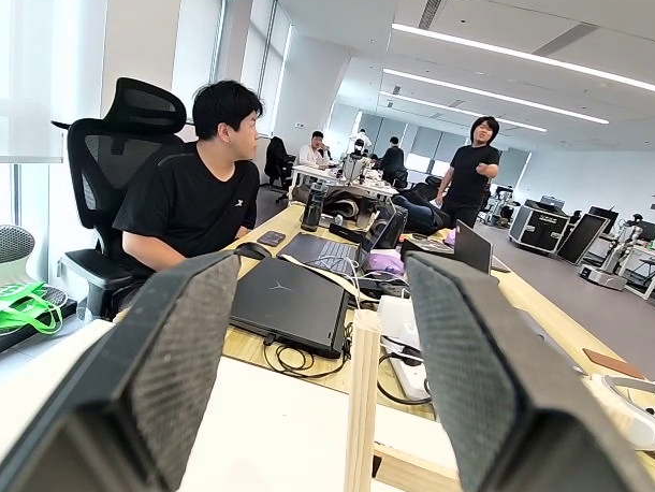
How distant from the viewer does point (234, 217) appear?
1.164 metres

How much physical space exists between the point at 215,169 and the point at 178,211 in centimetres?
18.8

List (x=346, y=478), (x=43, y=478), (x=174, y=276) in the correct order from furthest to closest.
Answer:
(x=346, y=478), (x=174, y=276), (x=43, y=478)

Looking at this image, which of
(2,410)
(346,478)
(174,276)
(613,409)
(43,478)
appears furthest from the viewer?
(613,409)

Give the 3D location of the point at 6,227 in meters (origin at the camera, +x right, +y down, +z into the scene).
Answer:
(-1.336, -0.077, 1.330)

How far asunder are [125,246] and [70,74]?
0.766 metres

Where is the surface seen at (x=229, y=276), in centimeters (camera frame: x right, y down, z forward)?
(-2.8, 0.9, 9.2)

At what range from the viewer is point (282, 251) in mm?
1052

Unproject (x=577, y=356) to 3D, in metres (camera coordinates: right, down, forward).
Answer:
(0.652, 0.288, 0.857)

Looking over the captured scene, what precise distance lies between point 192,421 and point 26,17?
5.716 ft

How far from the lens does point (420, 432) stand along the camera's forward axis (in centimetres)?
45.8

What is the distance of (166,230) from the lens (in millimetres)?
1006

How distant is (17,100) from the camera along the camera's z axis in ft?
3.981

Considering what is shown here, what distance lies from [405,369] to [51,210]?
161.0 centimetres

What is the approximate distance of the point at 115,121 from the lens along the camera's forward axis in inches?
39.68

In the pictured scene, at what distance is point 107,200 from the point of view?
0.981m

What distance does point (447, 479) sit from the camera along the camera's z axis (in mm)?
235

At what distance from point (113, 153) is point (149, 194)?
7.89 inches

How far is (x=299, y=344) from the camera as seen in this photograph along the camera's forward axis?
0.581 meters

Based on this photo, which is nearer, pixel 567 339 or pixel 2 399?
pixel 2 399

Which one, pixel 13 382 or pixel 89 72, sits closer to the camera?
pixel 13 382

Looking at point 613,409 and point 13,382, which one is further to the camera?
point 613,409

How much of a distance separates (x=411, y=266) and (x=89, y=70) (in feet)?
5.067
